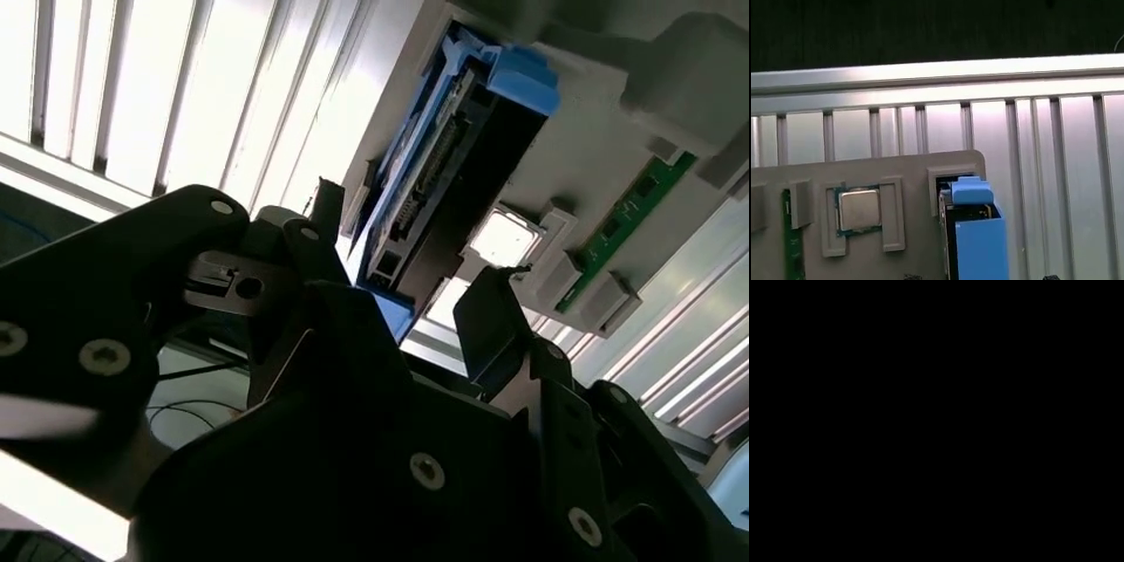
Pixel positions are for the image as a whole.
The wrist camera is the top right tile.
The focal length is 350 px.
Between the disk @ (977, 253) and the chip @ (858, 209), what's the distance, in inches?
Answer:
6.4in.
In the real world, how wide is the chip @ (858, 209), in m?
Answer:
0.032m.
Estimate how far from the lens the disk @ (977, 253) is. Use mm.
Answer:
139mm.
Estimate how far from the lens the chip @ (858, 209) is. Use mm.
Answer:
276mm.
